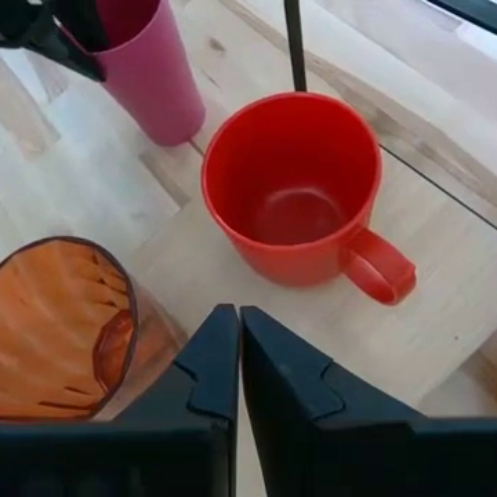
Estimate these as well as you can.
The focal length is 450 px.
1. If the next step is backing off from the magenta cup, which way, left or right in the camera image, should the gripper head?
Right.
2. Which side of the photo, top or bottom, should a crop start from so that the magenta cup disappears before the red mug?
Top.
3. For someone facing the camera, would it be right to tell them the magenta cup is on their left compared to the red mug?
No.
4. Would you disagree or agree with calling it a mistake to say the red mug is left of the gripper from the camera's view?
Agree.
